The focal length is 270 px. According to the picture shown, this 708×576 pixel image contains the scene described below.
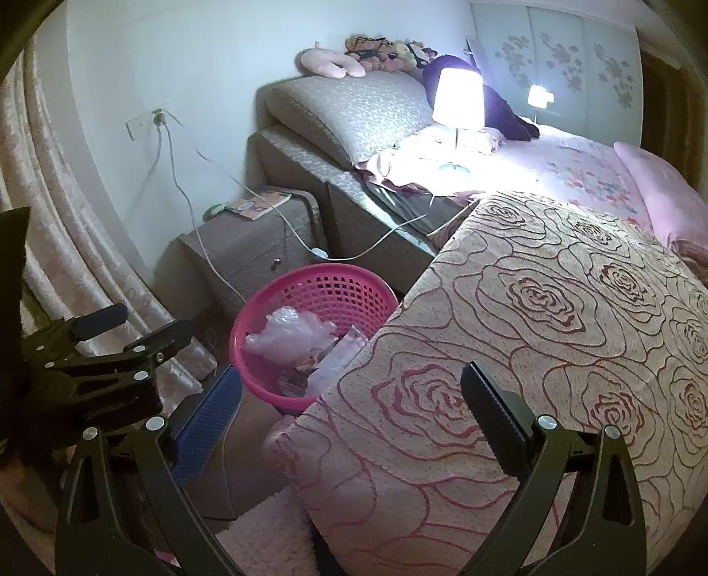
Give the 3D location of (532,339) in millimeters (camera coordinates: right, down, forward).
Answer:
(142, 38, 179)

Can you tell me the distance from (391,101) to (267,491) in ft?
5.249

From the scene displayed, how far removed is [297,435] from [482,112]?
34.78 inches

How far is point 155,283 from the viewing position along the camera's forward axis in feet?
2.908

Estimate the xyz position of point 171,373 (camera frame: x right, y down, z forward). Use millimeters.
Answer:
(-500, 225, 609)

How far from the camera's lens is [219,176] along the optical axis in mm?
962

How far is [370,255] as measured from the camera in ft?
3.239

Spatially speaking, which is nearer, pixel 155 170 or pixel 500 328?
pixel 500 328

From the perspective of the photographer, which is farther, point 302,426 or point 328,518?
point 302,426

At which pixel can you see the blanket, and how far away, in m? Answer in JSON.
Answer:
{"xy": [553, 319], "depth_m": 0.186}

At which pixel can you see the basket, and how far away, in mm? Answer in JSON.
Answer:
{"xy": [319, 337], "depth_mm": 364}

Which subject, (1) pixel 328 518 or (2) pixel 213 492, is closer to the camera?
(1) pixel 328 518

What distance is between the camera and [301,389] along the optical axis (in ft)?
1.151

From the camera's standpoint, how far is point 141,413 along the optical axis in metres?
0.089

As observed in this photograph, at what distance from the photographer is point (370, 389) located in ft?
0.580

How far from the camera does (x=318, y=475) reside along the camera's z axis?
13.9 cm

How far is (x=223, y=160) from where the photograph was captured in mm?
948

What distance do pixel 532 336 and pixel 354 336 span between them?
0.872ft

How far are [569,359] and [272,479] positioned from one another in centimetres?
81.3
